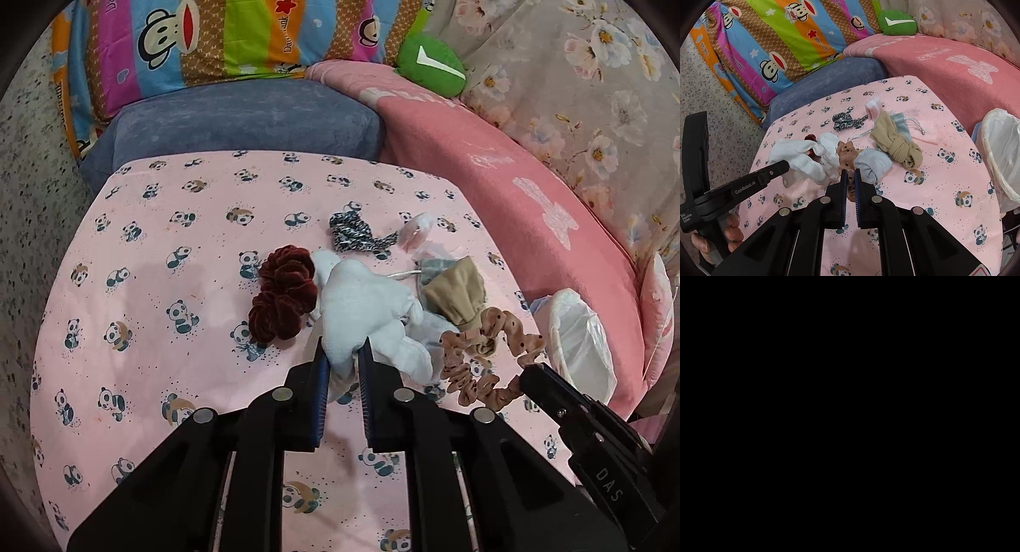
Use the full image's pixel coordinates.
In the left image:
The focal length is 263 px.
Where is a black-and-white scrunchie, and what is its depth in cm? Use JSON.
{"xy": [353, 231], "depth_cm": 28.4}
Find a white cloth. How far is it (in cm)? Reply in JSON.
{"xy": [362, 306], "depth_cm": 11.1}
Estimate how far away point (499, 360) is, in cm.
26.2
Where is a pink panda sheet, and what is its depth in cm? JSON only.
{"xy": [170, 264], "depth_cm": 23.0}
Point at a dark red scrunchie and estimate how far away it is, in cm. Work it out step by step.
Location: (283, 297)
Endpoints: (276, 339), (296, 247)
Size in the image = sqrt((296 - 276)^2 + (339 - 247)^2) = 94 px
Real size ≈ 8.0 cm
Distance from the camera = focal length * real size / size in the image = 263 * 8.0 / 94 = 22.4 cm
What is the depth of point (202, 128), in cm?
39.3
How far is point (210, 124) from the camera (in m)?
0.40
